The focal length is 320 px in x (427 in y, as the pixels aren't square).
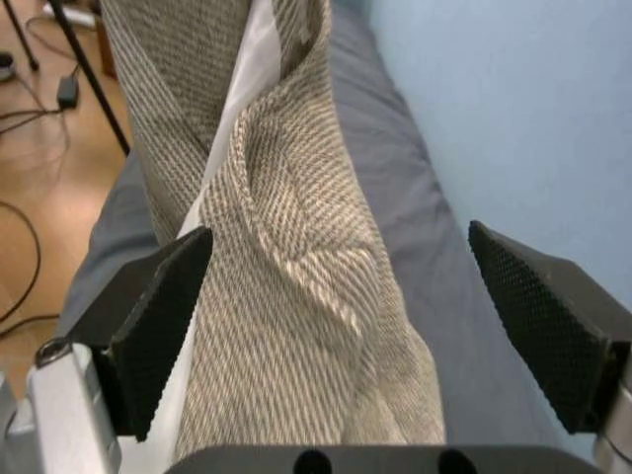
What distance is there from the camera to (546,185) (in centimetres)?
47.1

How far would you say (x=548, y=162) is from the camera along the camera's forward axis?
0.47 metres

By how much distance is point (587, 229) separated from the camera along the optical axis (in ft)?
1.35

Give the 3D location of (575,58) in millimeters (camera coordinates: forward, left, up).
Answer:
(452, -375, 194)

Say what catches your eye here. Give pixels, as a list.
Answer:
- knit garment (286, 268)

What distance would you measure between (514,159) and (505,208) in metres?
0.06

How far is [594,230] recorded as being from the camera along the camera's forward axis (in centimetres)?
40.3

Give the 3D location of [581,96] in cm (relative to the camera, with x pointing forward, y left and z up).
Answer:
(43.8, -37.2, 14.9)

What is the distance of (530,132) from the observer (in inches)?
19.85

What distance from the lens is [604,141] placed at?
15.92 inches

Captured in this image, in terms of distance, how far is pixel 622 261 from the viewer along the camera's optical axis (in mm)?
373

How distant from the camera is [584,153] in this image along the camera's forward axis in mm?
426

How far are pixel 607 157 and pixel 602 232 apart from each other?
2.83 inches
